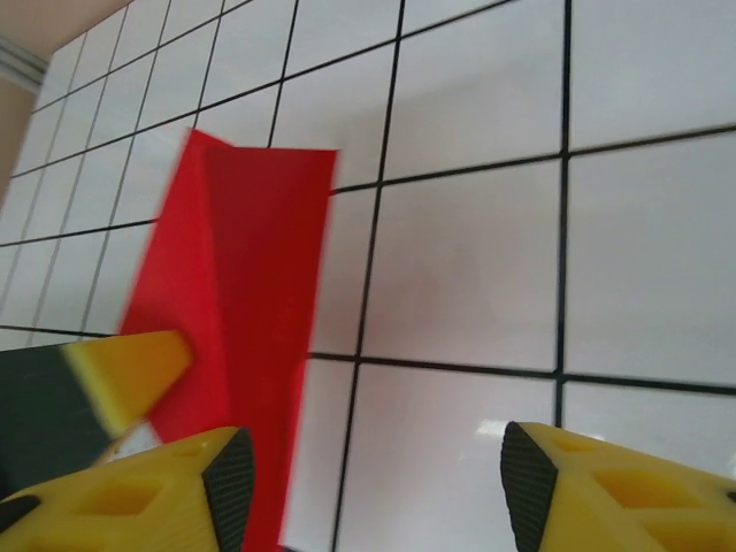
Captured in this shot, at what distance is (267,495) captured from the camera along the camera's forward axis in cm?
14.4

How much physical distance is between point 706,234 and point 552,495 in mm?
151

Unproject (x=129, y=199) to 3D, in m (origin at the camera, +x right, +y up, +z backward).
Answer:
(-0.220, 0.075, -0.417)

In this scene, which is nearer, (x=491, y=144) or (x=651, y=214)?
(x=651, y=214)

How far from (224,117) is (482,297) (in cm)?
26.9

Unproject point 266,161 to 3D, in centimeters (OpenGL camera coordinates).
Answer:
(-3.8, 4.4, -16.8)

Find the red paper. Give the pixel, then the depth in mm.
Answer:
(247, 265), 155 mm

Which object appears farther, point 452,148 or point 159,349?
point 452,148

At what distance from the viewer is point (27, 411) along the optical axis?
140 millimetres

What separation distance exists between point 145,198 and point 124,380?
0.965ft

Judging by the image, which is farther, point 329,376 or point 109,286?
point 109,286

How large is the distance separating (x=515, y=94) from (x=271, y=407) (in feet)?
0.624

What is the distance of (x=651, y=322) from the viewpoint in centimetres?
17.2

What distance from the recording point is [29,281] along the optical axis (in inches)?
19.40

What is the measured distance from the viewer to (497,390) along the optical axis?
197mm

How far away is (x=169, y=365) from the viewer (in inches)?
6.59

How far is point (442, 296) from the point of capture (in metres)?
0.222

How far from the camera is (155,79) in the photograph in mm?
452
